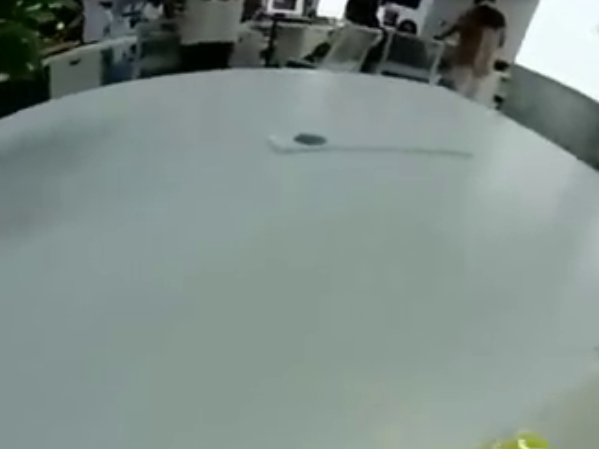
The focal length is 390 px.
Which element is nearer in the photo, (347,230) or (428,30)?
(347,230)

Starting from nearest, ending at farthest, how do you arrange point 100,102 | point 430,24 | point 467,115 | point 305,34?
point 100,102 < point 467,115 < point 305,34 < point 430,24

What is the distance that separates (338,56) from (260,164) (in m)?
2.363

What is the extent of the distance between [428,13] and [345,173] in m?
6.005

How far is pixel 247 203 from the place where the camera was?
30.5cm

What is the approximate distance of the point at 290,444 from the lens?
0.464 ft

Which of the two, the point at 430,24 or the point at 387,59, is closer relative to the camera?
the point at 387,59

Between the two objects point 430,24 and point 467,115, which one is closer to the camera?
point 467,115

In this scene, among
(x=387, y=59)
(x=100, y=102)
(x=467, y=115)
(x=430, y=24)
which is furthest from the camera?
(x=430, y=24)

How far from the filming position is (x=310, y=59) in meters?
2.410

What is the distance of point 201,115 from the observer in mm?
505

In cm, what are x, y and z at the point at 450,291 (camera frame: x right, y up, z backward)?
(9.8, -4.2, -23.8)

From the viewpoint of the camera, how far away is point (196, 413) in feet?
0.497

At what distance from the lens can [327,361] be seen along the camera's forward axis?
0.181 m

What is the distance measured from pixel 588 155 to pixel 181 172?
56.47 inches

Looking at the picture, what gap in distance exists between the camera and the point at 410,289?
23.5cm

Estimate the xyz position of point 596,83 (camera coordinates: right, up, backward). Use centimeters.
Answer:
(318.2, 198.4, -342.8)

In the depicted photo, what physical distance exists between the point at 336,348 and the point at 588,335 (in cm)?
19.0

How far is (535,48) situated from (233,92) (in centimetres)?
509.1

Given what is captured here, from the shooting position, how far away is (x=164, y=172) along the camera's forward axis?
34.6 centimetres

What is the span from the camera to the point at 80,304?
202 millimetres

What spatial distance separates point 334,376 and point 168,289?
10.9cm

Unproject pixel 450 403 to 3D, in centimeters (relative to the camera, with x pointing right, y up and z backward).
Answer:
(7.2, -8.5, -16.3)
